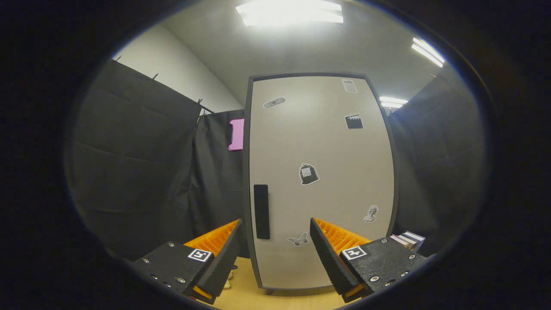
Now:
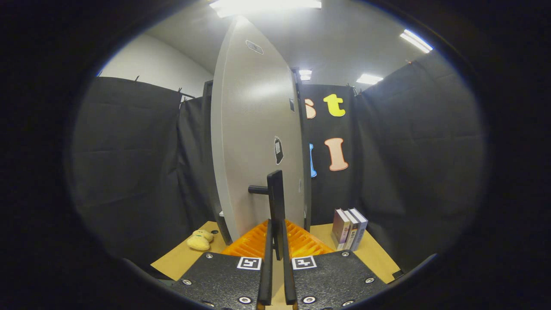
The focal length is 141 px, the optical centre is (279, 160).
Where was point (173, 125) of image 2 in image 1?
[190, 138]
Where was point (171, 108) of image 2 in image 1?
[188, 120]
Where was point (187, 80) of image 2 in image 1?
[207, 95]
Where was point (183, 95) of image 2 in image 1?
[203, 108]
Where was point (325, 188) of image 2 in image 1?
hidden
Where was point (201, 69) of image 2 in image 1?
[222, 86]
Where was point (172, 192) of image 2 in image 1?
[182, 213]
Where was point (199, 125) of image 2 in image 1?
[219, 142]
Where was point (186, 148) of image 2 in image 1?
[203, 166]
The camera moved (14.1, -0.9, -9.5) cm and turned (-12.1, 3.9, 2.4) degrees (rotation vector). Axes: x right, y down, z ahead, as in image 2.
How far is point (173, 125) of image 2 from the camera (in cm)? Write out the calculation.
Match in image 1: (190, 138)
Lens distortion: too large to triangulate
Depth: about 97.2 cm
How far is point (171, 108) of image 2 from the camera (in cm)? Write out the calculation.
Match in image 1: (188, 120)
Lens distortion: too large to triangulate
Depth: about 94.3 cm
